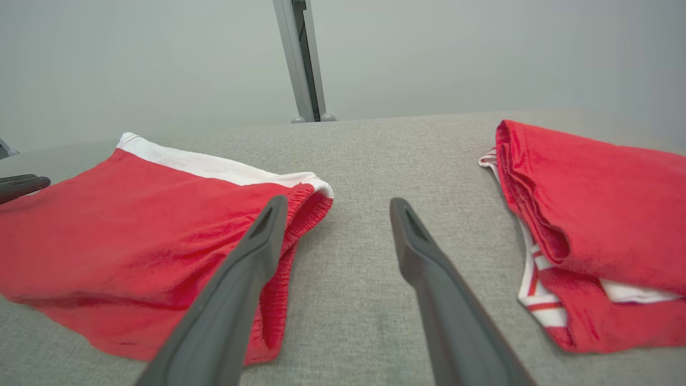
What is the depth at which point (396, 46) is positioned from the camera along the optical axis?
1.817 feet

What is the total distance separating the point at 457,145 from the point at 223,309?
26.9 cm

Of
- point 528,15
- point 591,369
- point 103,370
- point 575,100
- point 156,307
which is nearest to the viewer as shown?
point 591,369

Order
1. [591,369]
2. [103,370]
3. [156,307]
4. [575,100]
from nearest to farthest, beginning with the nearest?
1. [591,369]
2. [103,370]
3. [156,307]
4. [575,100]

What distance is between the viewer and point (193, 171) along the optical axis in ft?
0.874

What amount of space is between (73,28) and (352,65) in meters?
0.638

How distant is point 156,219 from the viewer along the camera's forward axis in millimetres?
216

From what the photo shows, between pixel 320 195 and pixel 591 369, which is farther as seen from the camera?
pixel 320 195

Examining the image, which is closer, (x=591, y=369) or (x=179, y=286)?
(x=591, y=369)

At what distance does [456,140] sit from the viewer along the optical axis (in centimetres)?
28.2

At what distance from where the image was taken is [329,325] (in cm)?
14.2

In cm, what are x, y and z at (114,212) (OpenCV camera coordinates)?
(-20.1, 2.1, 22.9)

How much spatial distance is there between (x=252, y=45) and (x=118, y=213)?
47.8 centimetres

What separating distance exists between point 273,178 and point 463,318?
208 mm

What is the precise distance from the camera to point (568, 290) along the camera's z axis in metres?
0.131

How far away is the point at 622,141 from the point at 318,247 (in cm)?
32.7

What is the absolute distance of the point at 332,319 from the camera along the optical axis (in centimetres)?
14.4

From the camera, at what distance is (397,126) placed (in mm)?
332

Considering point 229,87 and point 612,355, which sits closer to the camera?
point 612,355

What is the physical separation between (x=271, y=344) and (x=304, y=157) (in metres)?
0.184

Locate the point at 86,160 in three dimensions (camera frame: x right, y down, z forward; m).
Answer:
(-0.341, -0.038, 0.342)

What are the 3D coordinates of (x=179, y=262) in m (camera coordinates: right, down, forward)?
(-0.109, 0.050, 0.176)

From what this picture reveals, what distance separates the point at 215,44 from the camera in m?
0.572
